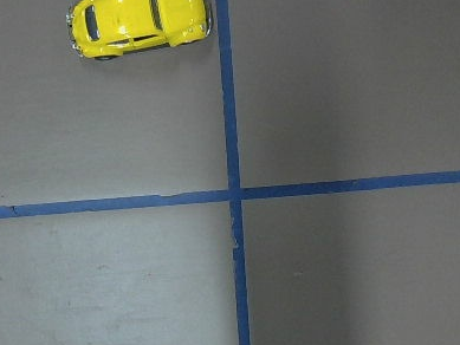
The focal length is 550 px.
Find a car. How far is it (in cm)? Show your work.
Location: (110, 26)
Edges: (70, 33), (209, 6)
Apparent size = √((209 − 70)² + (33 − 6)²) = 142 px
True size ≈ 11.2 cm
Distance from the camera = focal length × true size ÷ apparent size = 550 × 11.2 ÷ 142 = 43.4 cm
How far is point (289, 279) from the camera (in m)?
0.48
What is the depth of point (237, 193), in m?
0.47
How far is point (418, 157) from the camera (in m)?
0.46
